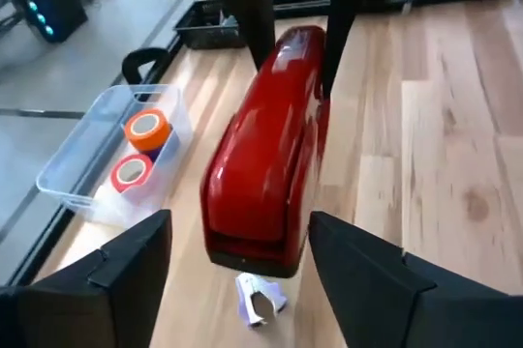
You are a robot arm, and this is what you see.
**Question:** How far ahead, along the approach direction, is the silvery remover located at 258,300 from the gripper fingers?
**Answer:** Estimated 148 mm.

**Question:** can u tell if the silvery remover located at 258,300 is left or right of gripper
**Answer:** right

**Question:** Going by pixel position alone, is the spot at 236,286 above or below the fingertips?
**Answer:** The spot at 236,286 appears below the fingertips in the picture.

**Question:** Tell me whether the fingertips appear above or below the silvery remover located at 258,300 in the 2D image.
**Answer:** The fingertips appear above the silvery remover located at 258,300 in the 2D image.

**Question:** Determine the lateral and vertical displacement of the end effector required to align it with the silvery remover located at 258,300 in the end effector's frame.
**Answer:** Move the gripper 30 mm to the right and 161 mm down.

